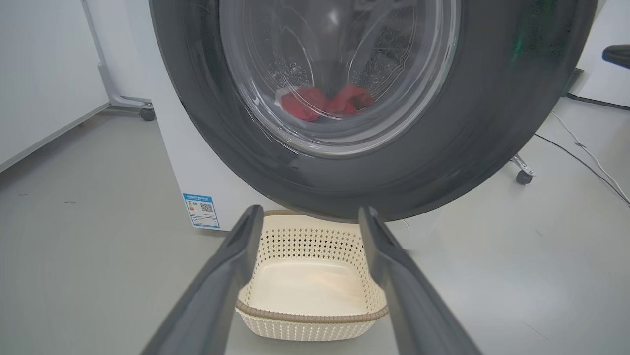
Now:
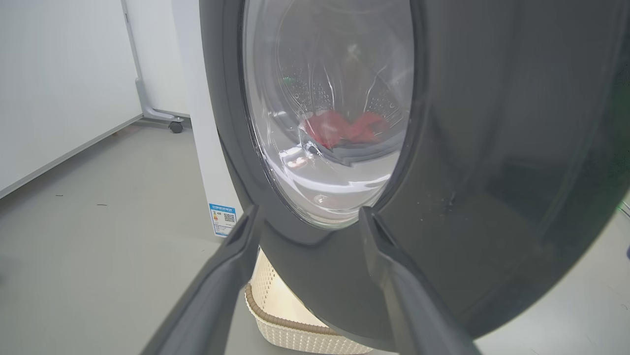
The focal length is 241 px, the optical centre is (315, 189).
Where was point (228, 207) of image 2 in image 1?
[204, 196]
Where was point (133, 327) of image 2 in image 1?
[110, 329]
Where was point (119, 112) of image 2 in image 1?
[82, 101]
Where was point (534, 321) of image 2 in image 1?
[521, 293]
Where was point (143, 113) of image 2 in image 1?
[111, 101]
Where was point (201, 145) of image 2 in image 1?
[168, 130]
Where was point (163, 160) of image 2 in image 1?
[135, 151]
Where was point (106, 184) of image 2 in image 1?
[73, 179]
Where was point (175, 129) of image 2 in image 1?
[146, 117]
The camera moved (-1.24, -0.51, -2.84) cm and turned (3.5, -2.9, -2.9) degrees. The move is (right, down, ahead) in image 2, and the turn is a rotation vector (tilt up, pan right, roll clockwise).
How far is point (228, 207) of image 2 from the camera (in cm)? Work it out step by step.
In image 1: (204, 196)
Lens distortion: small
Without the rotation = (204, 196) rotated by (-3.5, 2.9, 2.9) degrees = (218, 205)
Disparity in x = 218 - 228 = -10 px
Pixels from centre = 218 - 315 = -97 px
Depth = (focal length * move right - pixels from centre * move ahead) / disparity = (241 * (-1.24) - (-97) * (-2.84)) / (-10) = (-298.84 - 275.48) / (-10) = -574.32 / (-10) = 57.4 cm
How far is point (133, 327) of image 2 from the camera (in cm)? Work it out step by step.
In image 1: (110, 329)
Lens distortion: too large to triangulate
Depth ≈ 45.5 cm
